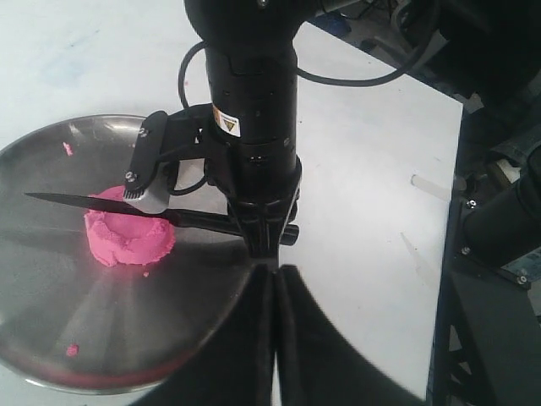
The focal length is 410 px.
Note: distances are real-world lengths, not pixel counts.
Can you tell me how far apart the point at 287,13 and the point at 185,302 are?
9.92 inches

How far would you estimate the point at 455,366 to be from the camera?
405 mm

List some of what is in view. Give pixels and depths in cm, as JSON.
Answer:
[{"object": "black knife", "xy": [77, 202], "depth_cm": 36.1}, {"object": "round steel plate", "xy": [51, 331], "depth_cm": 31.5}, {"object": "pink dough", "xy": [128, 239], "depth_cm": 34.3}]

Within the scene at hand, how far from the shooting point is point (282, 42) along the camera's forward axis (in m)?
0.216

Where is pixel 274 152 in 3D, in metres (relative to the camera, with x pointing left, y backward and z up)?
(-0.003, -0.265, 0.020)

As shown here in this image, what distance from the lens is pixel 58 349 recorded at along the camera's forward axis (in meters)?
0.308

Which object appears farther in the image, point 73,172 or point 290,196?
point 73,172

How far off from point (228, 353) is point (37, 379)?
283mm

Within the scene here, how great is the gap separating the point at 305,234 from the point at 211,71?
0.805ft

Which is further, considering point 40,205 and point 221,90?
point 40,205

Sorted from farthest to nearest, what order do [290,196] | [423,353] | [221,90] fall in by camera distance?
1. [423,353]
2. [290,196]
3. [221,90]

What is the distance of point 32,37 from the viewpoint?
484 millimetres

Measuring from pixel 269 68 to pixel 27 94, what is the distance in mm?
329

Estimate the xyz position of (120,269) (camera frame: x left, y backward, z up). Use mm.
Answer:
(127, -356, -73)

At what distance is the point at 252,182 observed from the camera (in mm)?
279

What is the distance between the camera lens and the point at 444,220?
1.671 ft

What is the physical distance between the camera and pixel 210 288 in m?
0.370

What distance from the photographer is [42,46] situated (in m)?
0.481
